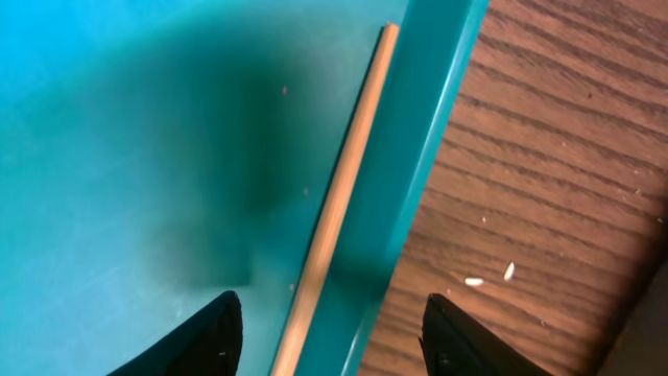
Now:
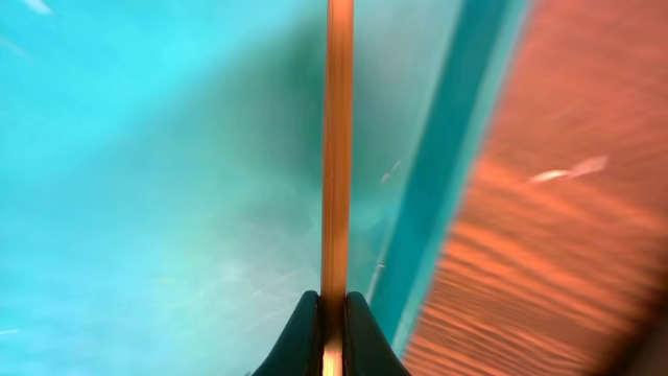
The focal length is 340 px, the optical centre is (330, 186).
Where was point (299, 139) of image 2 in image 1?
[194, 253]
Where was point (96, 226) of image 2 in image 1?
out of view
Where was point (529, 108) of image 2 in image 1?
[453, 215]
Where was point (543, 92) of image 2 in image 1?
[466, 199]
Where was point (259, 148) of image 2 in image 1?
[142, 265]
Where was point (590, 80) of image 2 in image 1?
[510, 188]
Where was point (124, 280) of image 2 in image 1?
out of view
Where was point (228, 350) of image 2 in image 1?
out of view
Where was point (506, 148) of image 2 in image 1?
[430, 256]
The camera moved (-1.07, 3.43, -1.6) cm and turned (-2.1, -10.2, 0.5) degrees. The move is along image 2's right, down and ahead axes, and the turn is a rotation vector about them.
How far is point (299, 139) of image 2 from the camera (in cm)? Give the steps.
In image 1: (194, 253)
Lens distortion: small
With the camera's turn undone = (194, 253) rotated by (2.1, 10.2, -0.5) degrees = (261, 238)
Parallax in y = 238 - 139 = 99 px
Pixels from centre = 238 - 186 = 52 px
Depth = (focal length * move down - pixels from centre * move ahead) / parallax = (340 * 3.43 - 52 * (-1.6)) / 99 = (1166.2 - (-83.2)) / 99 = 1249.4 / 99 = 12.6 cm
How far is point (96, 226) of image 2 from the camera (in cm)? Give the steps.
In image 1: out of view, so can't triangulate
Depth ~ 13.4 cm
